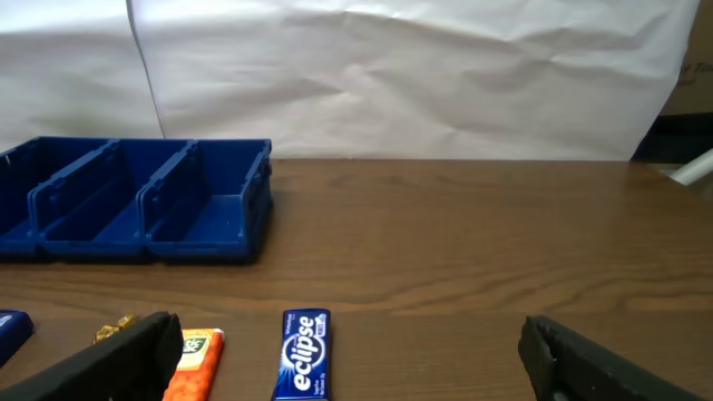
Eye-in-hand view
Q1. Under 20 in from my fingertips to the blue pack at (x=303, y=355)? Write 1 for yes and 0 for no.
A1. 1

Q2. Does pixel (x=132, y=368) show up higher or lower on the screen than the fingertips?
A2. lower

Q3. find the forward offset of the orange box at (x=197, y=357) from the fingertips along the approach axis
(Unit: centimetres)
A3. 10.7

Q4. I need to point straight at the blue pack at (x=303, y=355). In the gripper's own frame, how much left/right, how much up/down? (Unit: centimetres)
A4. left 3.9, down 14.7

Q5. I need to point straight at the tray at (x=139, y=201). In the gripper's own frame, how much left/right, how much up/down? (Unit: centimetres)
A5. left 21.0, down 8.8

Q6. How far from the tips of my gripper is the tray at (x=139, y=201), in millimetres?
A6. 324

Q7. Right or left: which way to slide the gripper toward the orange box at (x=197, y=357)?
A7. left

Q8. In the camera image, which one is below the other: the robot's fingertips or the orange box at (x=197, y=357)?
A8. the orange box at (x=197, y=357)

